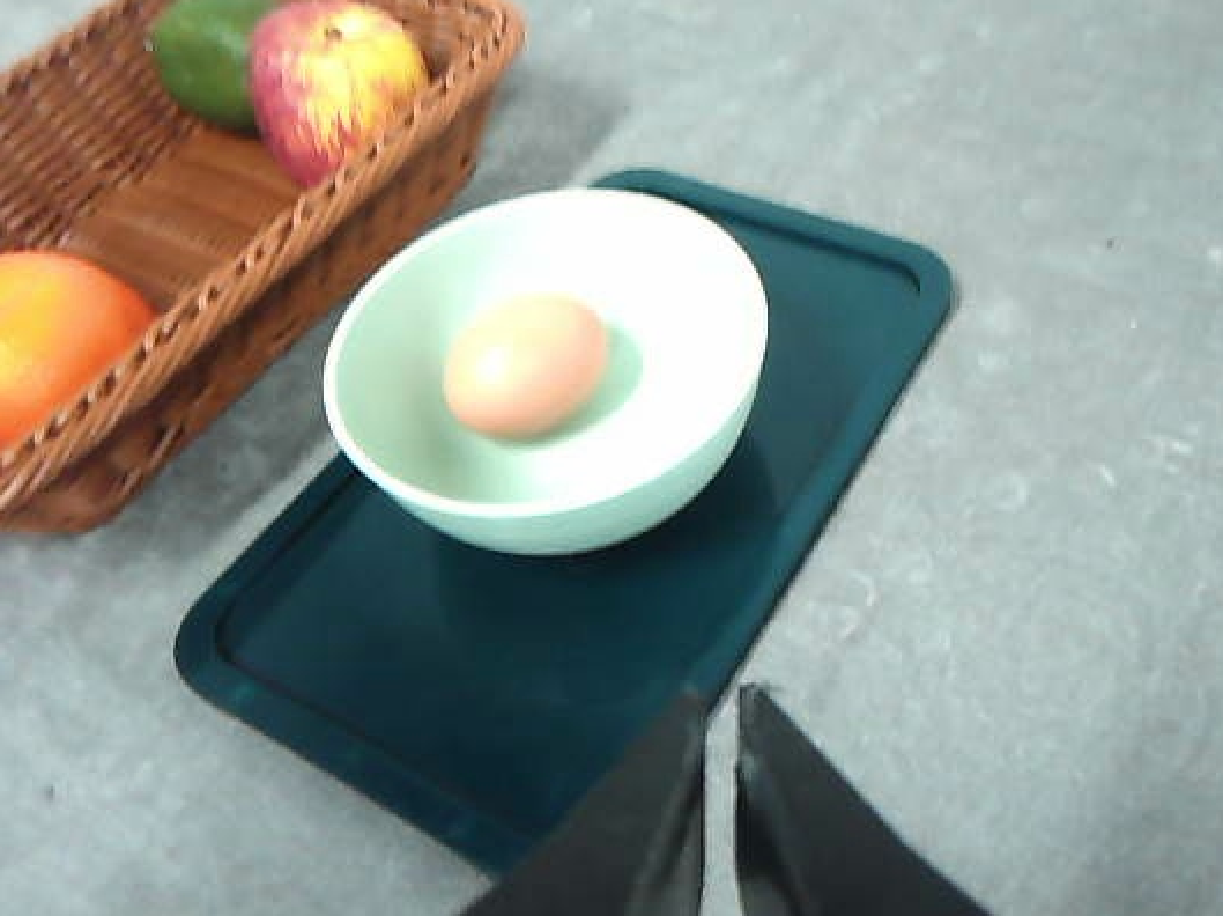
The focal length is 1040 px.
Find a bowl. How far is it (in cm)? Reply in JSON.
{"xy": [676, 290], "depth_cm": 35.0}
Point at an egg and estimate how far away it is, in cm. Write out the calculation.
Position in the image: (525, 362)
Edges: (445, 366), (604, 366)
Apparent span = 604 - 445 = 159 px
Real span: about 5.4 cm
Distance = focal length * real span / apparent span = 1040 * 5.4 / 159 = 35.3 cm
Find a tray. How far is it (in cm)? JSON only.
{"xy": [463, 683], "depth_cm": 31.2}
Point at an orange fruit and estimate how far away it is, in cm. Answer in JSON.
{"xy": [47, 320], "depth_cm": 33.5}
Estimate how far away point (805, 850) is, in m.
0.085
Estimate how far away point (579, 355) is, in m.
0.340
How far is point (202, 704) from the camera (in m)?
0.320
